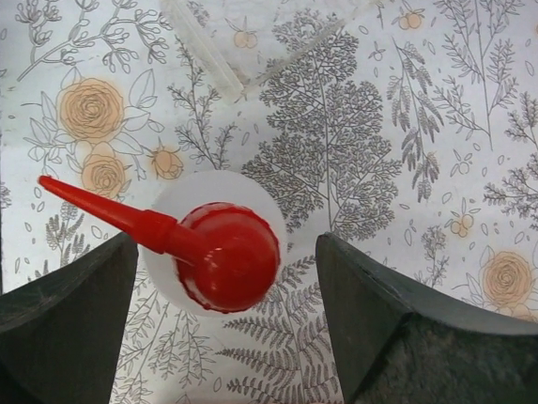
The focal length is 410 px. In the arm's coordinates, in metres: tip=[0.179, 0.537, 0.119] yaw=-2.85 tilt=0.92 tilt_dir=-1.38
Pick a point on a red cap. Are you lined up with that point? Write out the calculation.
Red cap: at (230, 257)
Where the gripper would land if lowered vertically: (226, 241)
Offset right in the picture ~ -0.002 m
Offset up in the picture ~ -0.001 m
Picture right, in the arm's axes = (cos(yaw), sin(yaw)) = (cos(-2.85), sin(-2.85)) = (-0.958, -0.287)
Picture up, in the arm's axes = (-sin(yaw), cos(yaw)) = (0.287, -0.958)
Move = offset right * picture right + offset up * picture up = -0.002 * (-0.958, -0.287) + (-0.001) * (0.287, -0.958) = (0.002, 0.002) m
Goal = tip + move = (0.179, 0.537) + (0.002, 0.002) = (0.181, 0.539) m
Distance to move = sqrt(0.002**2 + 0.002**2) = 0.003 m
Lined up (within 0.02 m)? 0.003 < 0.02, so yes
